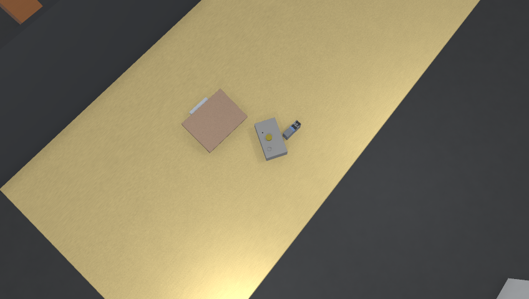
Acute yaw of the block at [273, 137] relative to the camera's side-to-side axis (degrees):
72
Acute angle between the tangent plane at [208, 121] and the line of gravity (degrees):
74
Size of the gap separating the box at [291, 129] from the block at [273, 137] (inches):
0.3
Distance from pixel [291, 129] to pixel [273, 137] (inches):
2.6
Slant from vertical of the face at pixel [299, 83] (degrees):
90
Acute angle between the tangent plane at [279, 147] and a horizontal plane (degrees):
0
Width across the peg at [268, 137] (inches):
0.8
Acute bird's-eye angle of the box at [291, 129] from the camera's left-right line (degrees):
45
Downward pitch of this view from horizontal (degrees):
73
